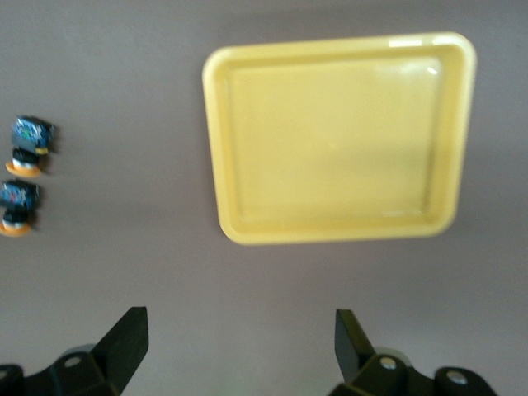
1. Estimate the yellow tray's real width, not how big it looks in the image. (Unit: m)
Looks like 0.334 metres.
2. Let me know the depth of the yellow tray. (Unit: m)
The depth is 0.440 metres.
